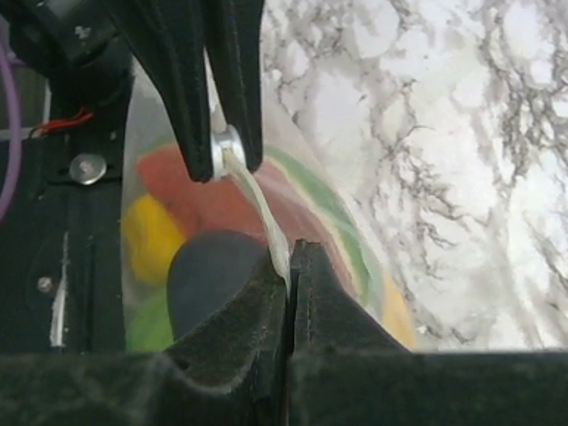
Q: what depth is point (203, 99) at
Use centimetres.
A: ~15.1 centimetres
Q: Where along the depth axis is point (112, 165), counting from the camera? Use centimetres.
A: ~49.9 centimetres
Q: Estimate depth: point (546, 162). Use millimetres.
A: ~507 millimetres
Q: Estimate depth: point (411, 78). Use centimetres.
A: ~54.5 centimetres
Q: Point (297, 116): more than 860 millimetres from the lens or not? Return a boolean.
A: false
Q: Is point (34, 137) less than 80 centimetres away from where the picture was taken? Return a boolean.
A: true
